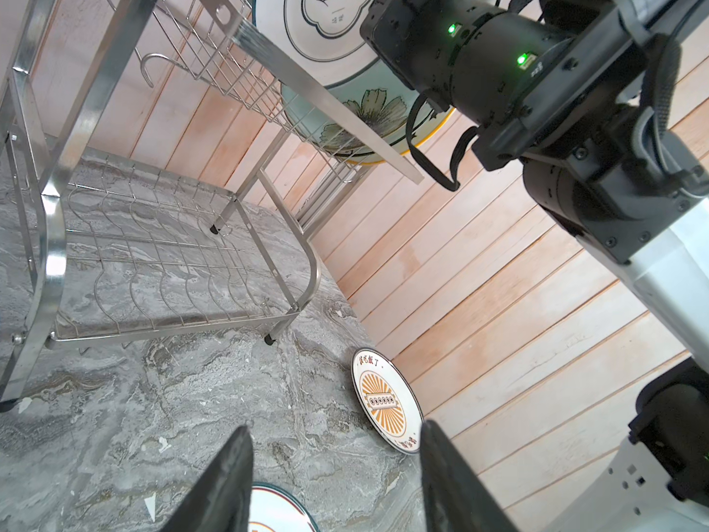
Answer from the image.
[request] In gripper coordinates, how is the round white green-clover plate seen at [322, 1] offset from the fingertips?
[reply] left: 0.6 inches, up: 5.7 inches, forward: 12.6 inches
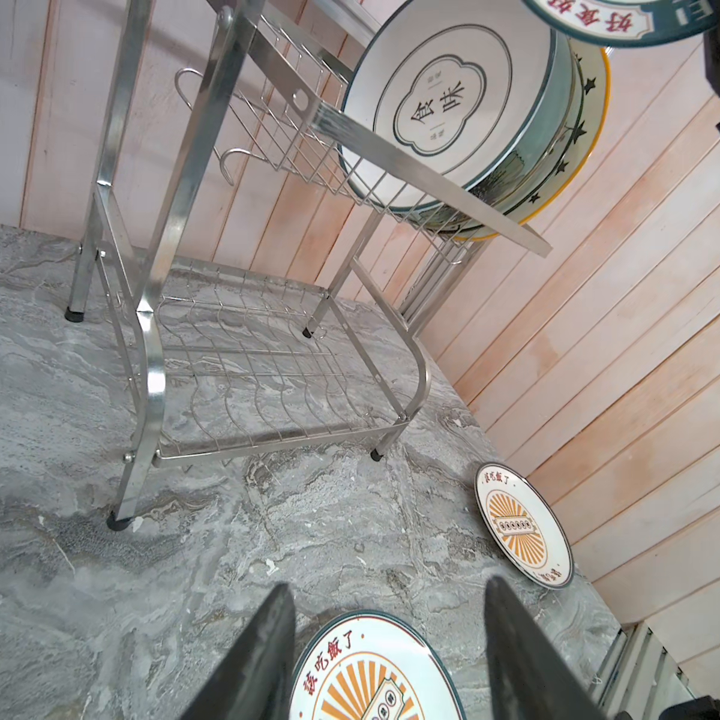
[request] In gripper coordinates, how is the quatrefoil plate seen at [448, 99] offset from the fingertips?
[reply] right: 1.9 inches, up: 4.9 inches, forward: 13.6 inches
